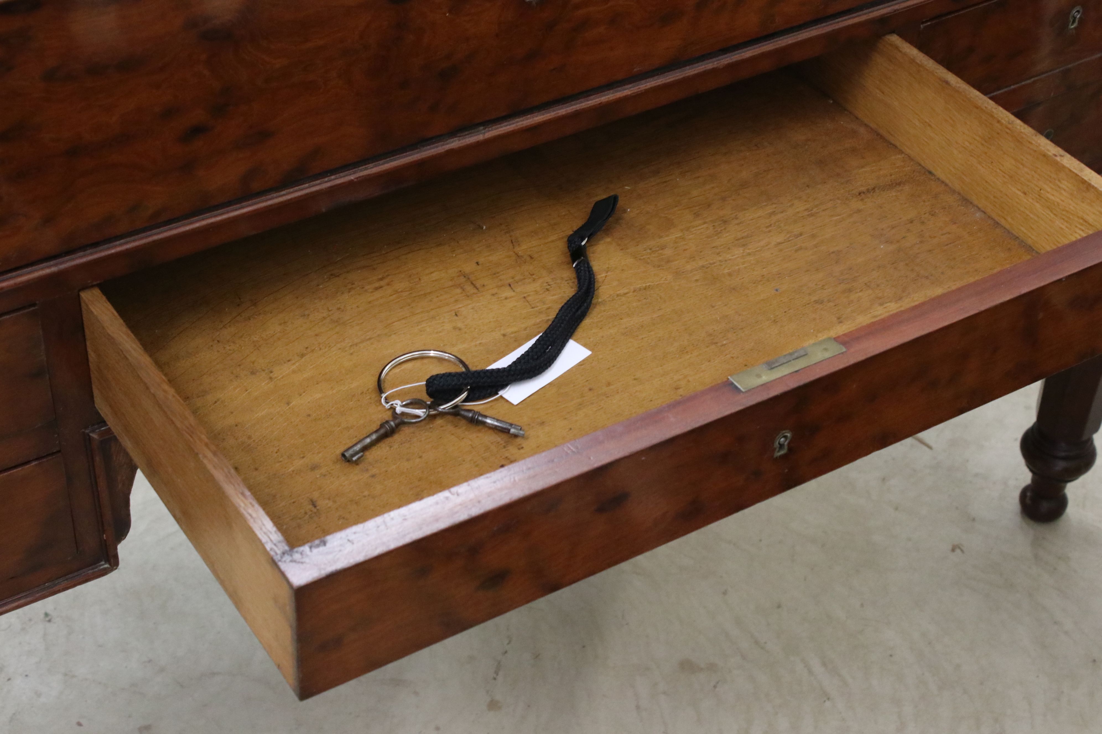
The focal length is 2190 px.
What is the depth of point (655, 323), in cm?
122.5
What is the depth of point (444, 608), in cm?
104.7
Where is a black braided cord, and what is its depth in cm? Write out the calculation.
Pixel: (546, 339)
Edges: (442, 403), (618, 198)
Apparent size = √((618 - 442)² + (403 - 198)²) = 270 px
True size ≈ 14.7 cm
Distance = focal length · true size / apparent size = 2190 · 14.7 / 270 = 119.2 cm
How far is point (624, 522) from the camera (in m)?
1.085
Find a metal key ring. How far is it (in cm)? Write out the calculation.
Pixel: (415, 357)
Edges: (379, 375), (470, 371)
Apparent size = √((470 - 379)² + (375 - 371)²) = 91 px
True size ≈ 5.0 cm
Distance = focal length · true size / apparent size = 2190 · 5.0 / 91 = 120.3 cm
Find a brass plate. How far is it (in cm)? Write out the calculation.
Pixel: (786, 364)
Edges: (735, 383), (841, 345)
Apparent size = √((841 - 735)² + (383 - 345)²) = 113 px
True size ≈ 5.6 cm
Distance = focal length · true size / apparent size = 2190 · 5.6 / 113 = 108.5 cm
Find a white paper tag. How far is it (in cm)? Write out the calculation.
Pixel: (543, 379)
Edges: (500, 393), (587, 349)
Apparent size = √((587 - 500)² + (393 - 349)²) = 97 px
True size ≈ 5.3 cm
Distance = focal length · true size / apparent size = 2190 · 5.3 / 97 = 119.7 cm
